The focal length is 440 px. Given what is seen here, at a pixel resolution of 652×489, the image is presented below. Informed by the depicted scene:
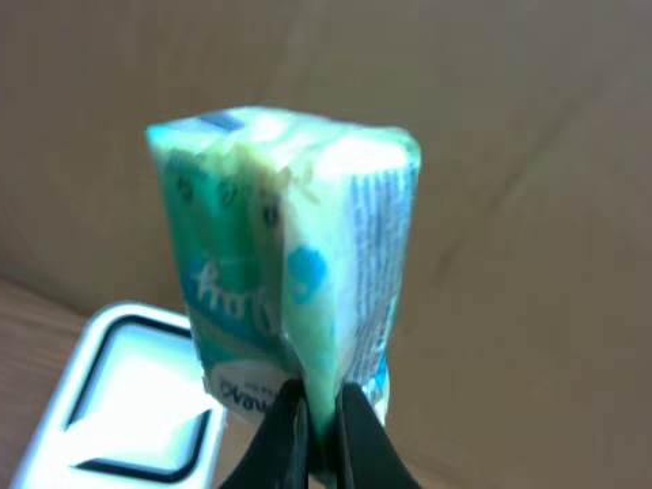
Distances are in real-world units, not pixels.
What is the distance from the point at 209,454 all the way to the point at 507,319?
199mm

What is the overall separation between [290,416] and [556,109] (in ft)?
0.674

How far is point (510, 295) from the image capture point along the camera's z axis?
0.276 metres

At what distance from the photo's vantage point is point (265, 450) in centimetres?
6.4

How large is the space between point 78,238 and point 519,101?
11.76 inches

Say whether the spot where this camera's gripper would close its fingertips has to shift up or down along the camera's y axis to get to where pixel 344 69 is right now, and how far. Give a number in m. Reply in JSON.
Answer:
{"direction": "up", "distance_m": 0.122}

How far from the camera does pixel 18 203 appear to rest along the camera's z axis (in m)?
0.308

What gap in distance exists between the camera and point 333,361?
0.283 feet

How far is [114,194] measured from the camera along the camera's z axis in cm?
28.9

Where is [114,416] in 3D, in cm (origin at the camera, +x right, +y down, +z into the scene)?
(-11.1, 9.1, 23.2)

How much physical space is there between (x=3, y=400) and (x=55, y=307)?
0.078m

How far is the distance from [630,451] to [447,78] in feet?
1.050

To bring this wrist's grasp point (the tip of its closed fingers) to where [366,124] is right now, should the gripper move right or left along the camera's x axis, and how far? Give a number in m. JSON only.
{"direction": "right", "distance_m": 0.021}

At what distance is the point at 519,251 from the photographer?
0.259m

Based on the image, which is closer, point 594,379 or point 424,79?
point 424,79

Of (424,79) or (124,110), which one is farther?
(124,110)

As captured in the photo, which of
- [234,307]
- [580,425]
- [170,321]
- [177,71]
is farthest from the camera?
[580,425]

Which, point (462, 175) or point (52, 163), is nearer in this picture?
point (462, 175)

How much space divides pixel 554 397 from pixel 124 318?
29.7 centimetres

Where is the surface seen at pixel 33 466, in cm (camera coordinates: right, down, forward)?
(-14.0, 10.6, 21.0)

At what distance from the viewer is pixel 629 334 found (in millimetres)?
277

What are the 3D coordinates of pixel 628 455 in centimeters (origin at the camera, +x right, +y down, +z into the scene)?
(23.3, 16.3, 33.7)

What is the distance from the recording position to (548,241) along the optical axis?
252 mm

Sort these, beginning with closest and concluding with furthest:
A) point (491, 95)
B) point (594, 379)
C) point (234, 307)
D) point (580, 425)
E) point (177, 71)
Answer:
point (234, 307) < point (491, 95) < point (177, 71) < point (594, 379) < point (580, 425)

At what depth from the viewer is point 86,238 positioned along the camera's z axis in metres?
0.314

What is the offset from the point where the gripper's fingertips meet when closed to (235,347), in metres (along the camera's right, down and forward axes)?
(-0.021, -0.011, 0.007)

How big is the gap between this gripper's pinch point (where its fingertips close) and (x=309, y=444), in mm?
10
